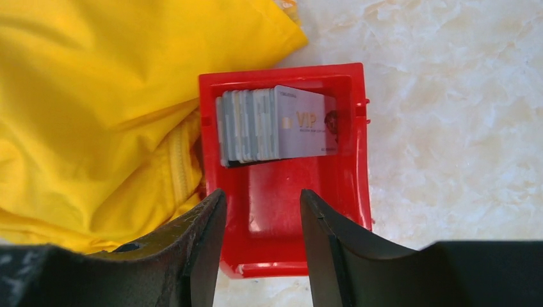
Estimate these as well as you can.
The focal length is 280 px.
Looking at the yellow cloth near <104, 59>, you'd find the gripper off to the right in this shot.
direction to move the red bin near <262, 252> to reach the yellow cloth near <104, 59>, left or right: left
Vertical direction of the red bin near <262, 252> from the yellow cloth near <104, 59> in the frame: down
